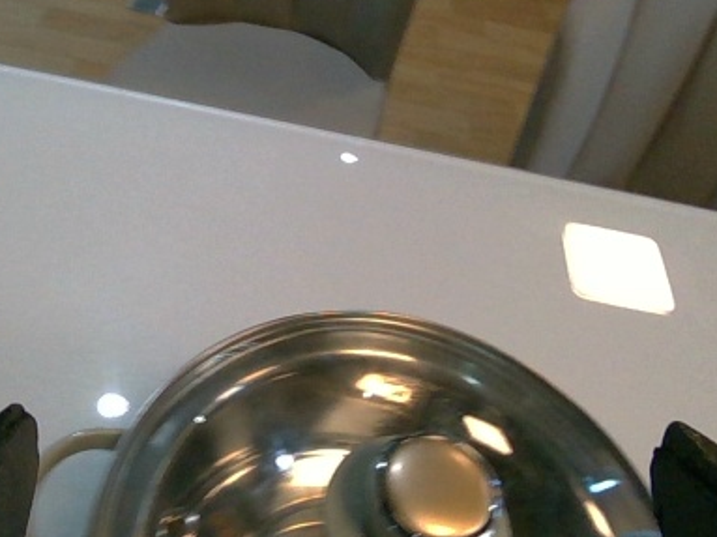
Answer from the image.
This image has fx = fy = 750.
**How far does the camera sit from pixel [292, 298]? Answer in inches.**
Roughly 22.6 in from the viewpoint.

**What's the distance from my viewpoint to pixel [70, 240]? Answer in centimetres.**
About 56.7 cm from the camera.

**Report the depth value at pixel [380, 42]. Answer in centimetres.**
Pixel [380, 42] sits about 133.1 cm away.

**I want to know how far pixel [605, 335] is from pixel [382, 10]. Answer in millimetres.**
approx 861 mm

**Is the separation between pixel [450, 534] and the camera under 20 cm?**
Nope

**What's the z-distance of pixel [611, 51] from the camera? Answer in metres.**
Estimated at 1.032 m.

